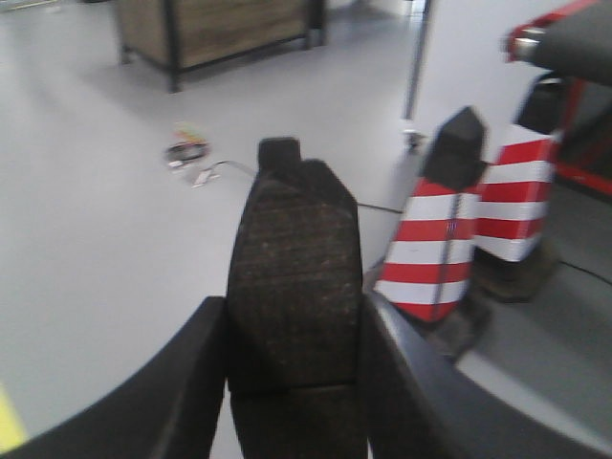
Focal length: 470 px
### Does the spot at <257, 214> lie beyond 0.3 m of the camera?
nope

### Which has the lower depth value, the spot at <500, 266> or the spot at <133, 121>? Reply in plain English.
Comparing the spot at <500, 266> with the spot at <133, 121>, the nearer to the camera is the spot at <500, 266>.

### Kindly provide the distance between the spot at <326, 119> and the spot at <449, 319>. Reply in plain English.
The 3D distance between the spot at <326, 119> and the spot at <449, 319> comes to 1.44 m.

